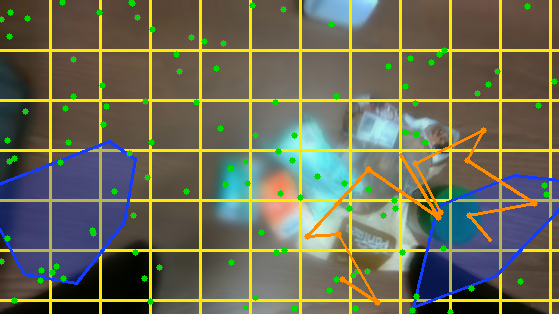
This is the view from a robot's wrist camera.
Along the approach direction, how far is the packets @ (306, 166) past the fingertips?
24.9 centimeters
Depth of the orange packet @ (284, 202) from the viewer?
35.1 centimeters
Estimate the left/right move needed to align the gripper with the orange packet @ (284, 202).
Right: 0.5 centimeters
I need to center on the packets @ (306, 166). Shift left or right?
Right
